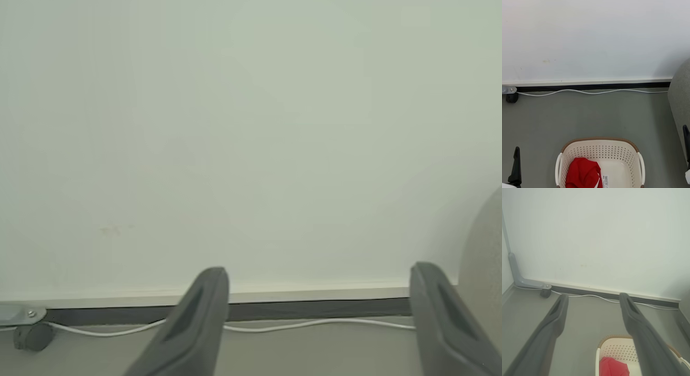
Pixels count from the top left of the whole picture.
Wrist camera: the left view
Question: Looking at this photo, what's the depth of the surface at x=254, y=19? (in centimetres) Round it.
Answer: About 60 cm

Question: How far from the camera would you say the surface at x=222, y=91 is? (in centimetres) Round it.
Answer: About 66 cm

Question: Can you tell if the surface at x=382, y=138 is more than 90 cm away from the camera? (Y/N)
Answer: N

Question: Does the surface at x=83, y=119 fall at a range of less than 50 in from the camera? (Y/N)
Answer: Y

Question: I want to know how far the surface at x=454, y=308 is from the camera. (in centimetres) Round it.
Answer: About 9 cm

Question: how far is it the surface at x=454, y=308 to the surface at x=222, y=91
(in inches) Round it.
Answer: About 24 in

